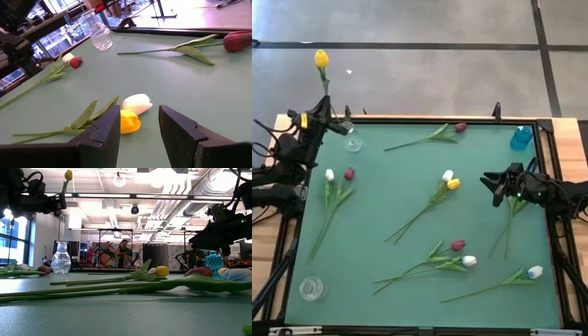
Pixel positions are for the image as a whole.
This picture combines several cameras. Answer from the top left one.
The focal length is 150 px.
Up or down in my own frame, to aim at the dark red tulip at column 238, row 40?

up

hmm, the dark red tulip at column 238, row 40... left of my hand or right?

right

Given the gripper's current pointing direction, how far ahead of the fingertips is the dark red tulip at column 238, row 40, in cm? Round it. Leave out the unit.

17

